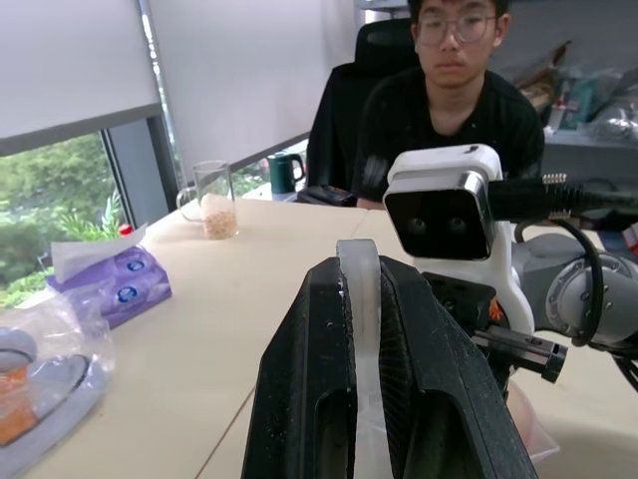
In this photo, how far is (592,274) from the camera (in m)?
0.226

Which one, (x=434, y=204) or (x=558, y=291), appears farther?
(x=558, y=291)

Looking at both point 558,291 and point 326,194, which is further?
point 326,194

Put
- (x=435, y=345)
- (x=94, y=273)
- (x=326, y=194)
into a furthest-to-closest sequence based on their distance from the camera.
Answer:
(x=326, y=194) > (x=94, y=273) > (x=435, y=345)

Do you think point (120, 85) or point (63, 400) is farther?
point (120, 85)

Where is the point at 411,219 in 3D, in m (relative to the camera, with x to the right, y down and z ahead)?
(0.040, -0.010, 0.173)

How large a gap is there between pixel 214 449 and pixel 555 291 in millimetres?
276

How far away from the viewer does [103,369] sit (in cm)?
36.7

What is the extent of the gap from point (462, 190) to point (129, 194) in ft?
3.442

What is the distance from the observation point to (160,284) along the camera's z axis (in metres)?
0.488

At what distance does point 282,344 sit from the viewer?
0.070 metres

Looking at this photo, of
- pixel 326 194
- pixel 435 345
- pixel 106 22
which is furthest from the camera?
pixel 326 194

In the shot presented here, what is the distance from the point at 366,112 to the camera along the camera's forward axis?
0.926m

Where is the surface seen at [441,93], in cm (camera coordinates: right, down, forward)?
(26.3, -32.7, 85.6)

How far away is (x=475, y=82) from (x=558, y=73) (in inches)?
30.14

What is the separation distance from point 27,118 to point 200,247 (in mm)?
424

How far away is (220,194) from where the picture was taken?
0.634 metres

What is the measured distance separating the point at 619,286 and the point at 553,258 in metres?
0.041

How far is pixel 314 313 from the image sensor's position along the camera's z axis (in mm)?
72

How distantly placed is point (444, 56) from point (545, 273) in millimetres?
696

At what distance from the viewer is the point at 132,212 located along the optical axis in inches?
41.35

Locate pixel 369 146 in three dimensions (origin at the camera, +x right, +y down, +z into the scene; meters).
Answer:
(0.115, -0.227, 0.928)

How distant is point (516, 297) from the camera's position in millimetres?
177
